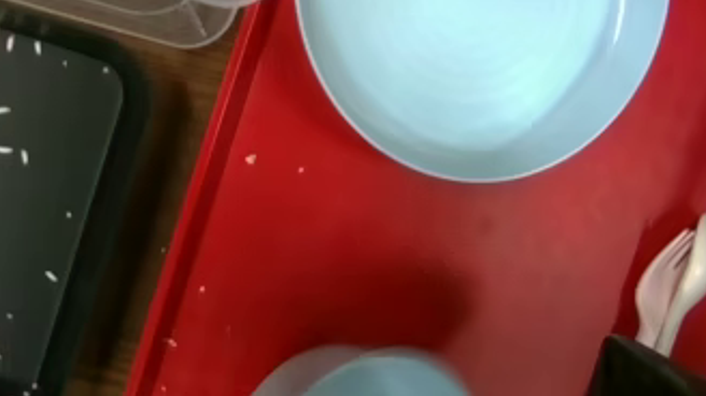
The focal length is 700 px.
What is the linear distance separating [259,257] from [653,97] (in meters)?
0.222

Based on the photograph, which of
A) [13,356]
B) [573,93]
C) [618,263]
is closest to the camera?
[13,356]

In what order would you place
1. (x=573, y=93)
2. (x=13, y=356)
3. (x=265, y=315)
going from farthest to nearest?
1. (x=573, y=93)
2. (x=265, y=315)
3. (x=13, y=356)

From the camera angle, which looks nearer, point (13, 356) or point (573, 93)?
point (13, 356)

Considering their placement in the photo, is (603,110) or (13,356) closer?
(13,356)

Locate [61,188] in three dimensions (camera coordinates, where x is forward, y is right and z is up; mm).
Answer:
(290, -127, 4)

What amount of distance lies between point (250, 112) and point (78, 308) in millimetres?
116

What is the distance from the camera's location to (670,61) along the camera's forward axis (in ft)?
1.254

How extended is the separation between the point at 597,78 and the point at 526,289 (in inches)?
4.46

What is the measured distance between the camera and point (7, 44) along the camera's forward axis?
0.269 metres

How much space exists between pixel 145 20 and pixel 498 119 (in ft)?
0.577

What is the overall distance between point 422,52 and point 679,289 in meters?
0.192

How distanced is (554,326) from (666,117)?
12.4cm

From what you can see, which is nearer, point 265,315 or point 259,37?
point 259,37

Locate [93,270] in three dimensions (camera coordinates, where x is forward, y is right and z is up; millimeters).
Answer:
(300, -115, -32)

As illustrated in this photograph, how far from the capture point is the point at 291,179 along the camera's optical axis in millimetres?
324

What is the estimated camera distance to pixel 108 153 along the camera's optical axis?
29.3 cm

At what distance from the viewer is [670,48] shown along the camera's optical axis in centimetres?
38.1

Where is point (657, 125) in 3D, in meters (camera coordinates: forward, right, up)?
(0.387, 0.157, 0.039)

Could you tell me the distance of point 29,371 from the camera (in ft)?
0.989

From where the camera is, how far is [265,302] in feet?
1.093

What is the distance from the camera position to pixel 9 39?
0.269 m

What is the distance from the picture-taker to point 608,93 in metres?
0.366
